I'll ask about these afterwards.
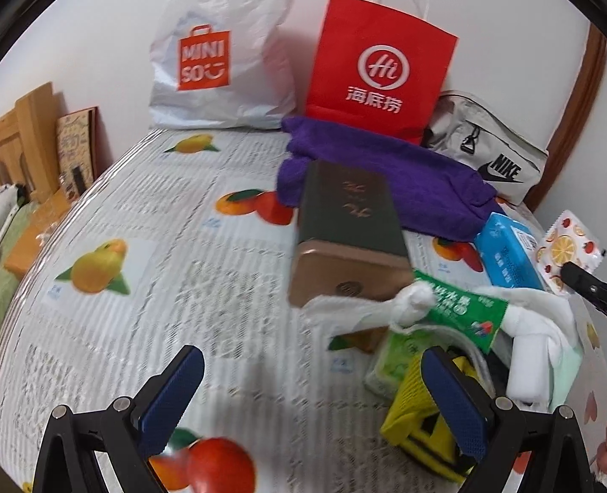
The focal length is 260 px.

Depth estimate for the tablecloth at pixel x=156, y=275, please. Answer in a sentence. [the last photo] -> The depth is 18.8 centimeters.
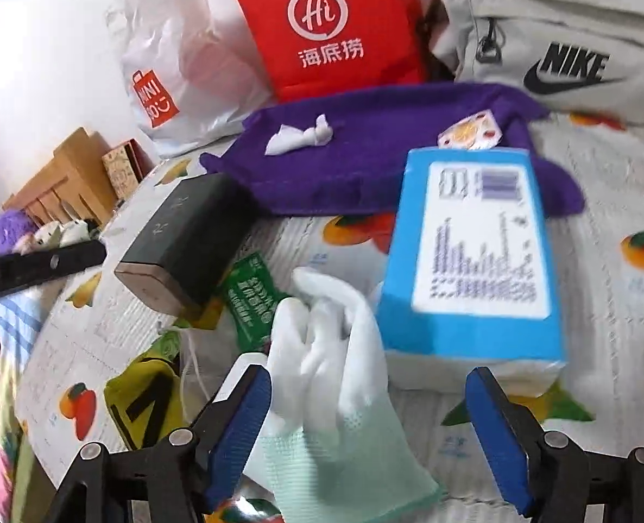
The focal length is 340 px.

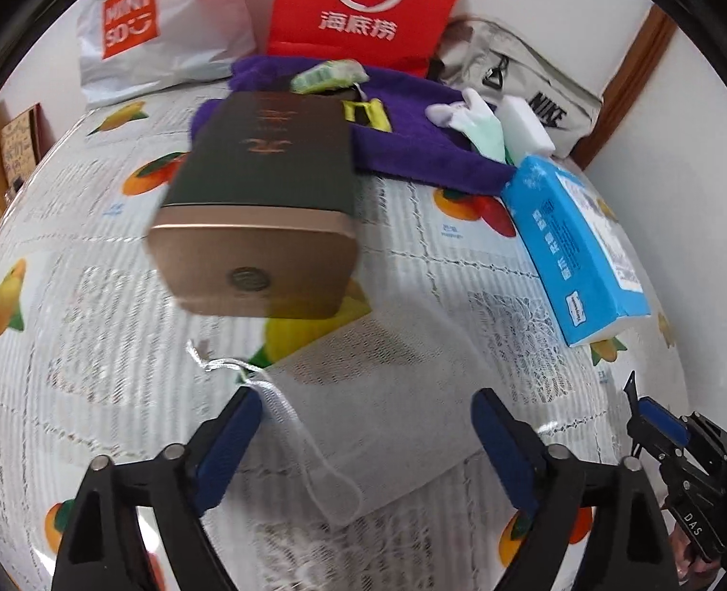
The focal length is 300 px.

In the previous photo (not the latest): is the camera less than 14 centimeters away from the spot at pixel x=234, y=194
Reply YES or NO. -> NO
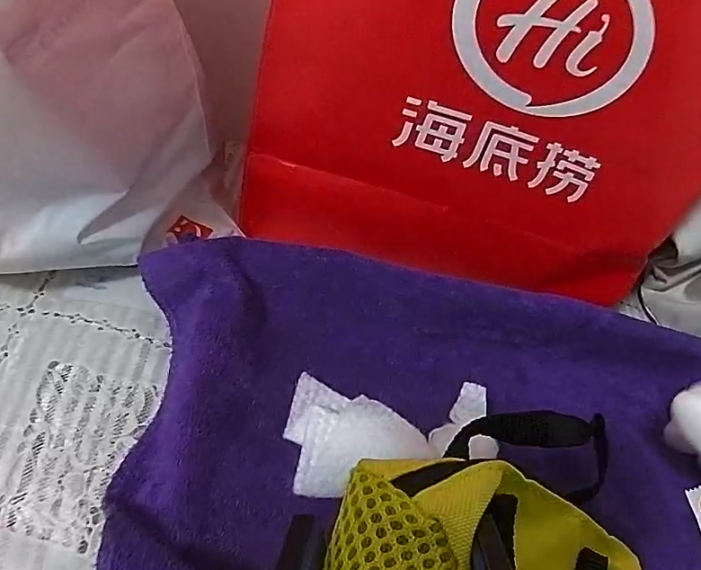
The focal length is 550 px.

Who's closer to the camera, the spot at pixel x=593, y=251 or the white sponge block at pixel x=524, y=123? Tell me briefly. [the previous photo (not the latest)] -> the spot at pixel x=593, y=251
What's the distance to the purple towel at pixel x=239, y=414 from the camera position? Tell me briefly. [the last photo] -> 19.4 centimeters, roughly.
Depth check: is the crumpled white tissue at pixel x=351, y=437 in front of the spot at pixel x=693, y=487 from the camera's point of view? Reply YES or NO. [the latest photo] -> YES
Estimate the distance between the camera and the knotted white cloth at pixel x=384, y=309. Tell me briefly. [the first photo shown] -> 16.0 centimeters or so.
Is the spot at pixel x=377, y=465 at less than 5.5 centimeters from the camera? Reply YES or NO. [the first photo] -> NO
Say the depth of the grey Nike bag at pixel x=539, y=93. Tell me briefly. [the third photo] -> Maybe 32.2 centimeters.
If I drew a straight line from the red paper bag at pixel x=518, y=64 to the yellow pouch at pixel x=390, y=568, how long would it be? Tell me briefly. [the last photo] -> ~20.1 centimeters
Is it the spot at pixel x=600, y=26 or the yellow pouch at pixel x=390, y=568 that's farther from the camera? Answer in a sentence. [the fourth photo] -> The spot at pixel x=600, y=26 is more distant.
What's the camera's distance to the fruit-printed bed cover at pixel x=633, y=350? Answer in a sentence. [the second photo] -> The camera is 13.3 centimeters from the fruit-printed bed cover at pixel x=633, y=350.
